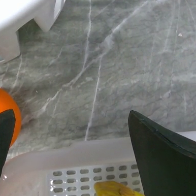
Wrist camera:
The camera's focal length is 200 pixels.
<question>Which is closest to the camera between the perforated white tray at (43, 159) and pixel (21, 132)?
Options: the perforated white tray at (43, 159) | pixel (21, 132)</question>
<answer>the perforated white tray at (43, 159)</answer>
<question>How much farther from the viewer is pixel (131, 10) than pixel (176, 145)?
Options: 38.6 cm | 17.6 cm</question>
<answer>17.6 cm</answer>
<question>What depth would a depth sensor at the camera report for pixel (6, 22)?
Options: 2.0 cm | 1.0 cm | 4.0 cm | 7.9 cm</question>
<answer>7.9 cm</answer>
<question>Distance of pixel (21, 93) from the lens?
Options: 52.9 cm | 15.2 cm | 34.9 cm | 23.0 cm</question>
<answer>23.0 cm</answer>
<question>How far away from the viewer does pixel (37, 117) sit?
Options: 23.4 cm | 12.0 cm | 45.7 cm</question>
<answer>23.4 cm</answer>
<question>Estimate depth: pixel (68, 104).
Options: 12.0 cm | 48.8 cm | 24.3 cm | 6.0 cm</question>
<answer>24.3 cm</answer>
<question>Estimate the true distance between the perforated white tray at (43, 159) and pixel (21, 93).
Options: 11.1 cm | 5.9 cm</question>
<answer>11.1 cm</answer>
